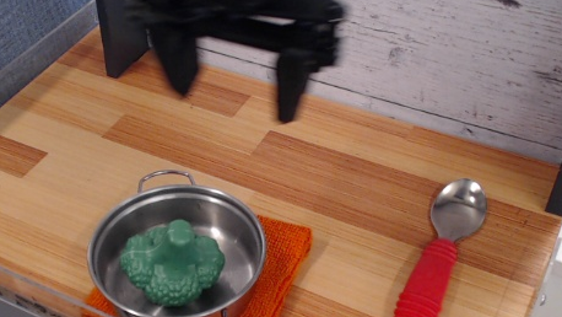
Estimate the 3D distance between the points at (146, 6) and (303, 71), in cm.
8.0
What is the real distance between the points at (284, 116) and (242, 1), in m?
0.07
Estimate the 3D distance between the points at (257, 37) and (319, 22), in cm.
3.5
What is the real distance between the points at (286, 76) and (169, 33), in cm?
5.8
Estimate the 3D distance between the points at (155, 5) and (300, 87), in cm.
7.8
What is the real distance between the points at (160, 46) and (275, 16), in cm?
6.4
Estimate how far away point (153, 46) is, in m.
0.36
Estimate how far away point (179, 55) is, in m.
0.37
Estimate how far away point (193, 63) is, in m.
0.39
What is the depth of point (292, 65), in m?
0.34
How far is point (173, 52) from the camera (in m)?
0.36
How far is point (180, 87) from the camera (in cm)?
38.0
